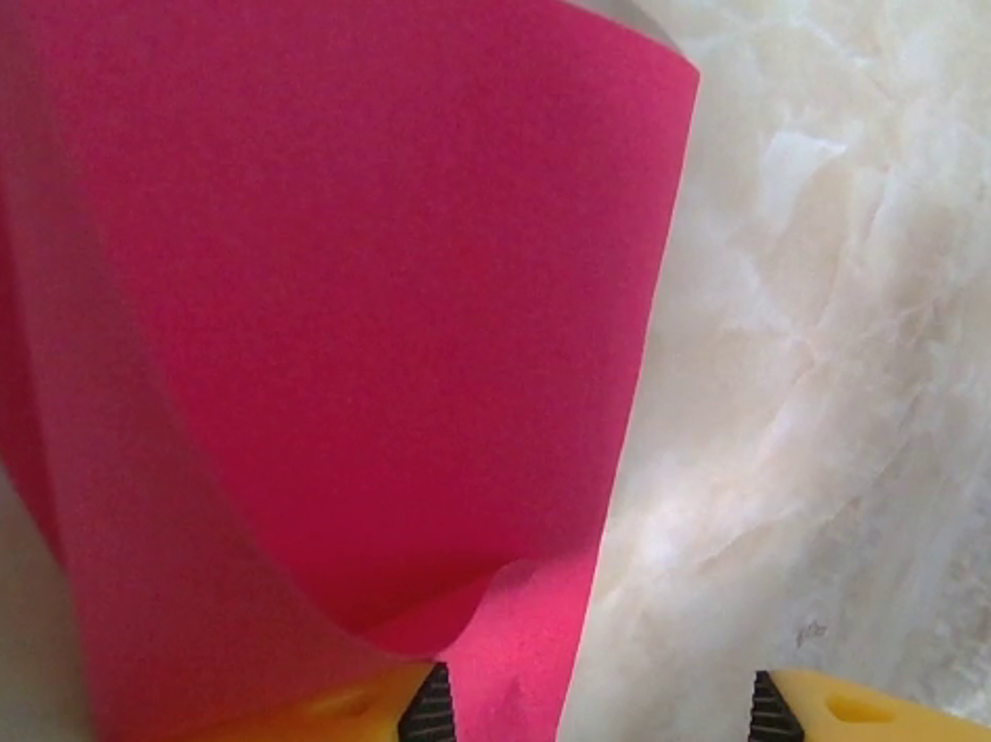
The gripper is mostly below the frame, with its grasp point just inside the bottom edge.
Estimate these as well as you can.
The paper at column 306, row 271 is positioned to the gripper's left.
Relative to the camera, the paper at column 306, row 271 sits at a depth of 0.07 m.
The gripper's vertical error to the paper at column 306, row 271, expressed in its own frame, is 0.05 m up.
